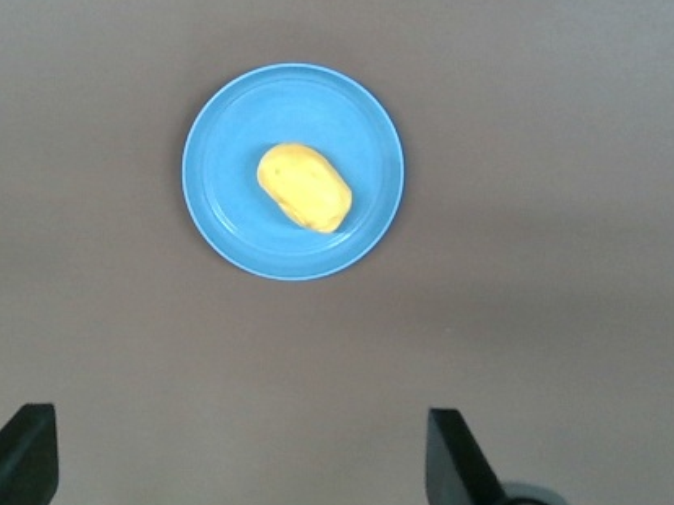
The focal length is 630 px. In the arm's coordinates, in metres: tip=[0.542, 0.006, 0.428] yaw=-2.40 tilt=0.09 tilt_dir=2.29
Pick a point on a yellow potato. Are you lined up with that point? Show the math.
Yellow potato: at (297, 175)
Where the gripper would land: (272, 169)
Gap right in the picture ≈ 0.021 m
Gap up in the picture ≈ -0.004 m
Picture right, in the arm's axes = (cos(yaw), sin(yaw)) = (cos(-2.40), sin(-2.40)) = (-0.737, -0.675)
Picture up, in the arm's axes = (-sin(yaw), cos(yaw)) = (0.675, -0.737)
Move = gap right · picture right + gap up · picture up = 0.021 · (-0.737, -0.675) + (-0.004) · (0.675, -0.737) = (-0.018, -0.011) m
Target = tip + move = (0.542, 0.006) + (-0.018, -0.011) = (0.524, -0.005) m
Length of the move = √((-0.018)² + (-0.011)²) = 0.021 m
Lined up (within 0.02 m)? 0.021 ≥ 0.02, so no
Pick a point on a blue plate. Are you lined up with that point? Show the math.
Blue plate: at (287, 101)
Where the gripper would land: (272, 169)
Gap right in the picture ≈ 0.013 m
Gap up in the picture ≈ 0.056 m
Picture right, in the arm's axes = (cos(yaw), sin(yaw)) = (cos(-2.40), sin(-2.40)) = (-0.737, -0.675)
Picture up, in the arm's axes = (-sin(yaw), cos(yaw)) = (0.675, -0.737)
Move = gap right · picture right + gap up · picture up = 0.013 · (-0.737, -0.675) + 0.056 · (0.675, -0.737) = (0.028, -0.050) m
Target = tip + move = (0.542, 0.006) + (0.028, -0.050) = (0.570, -0.044) m
Length of the move = √(0.028² + (-0.050)²) = 0.057 m
Lined up (within 0.02 m)? 0.057 ≥ 0.02, so no
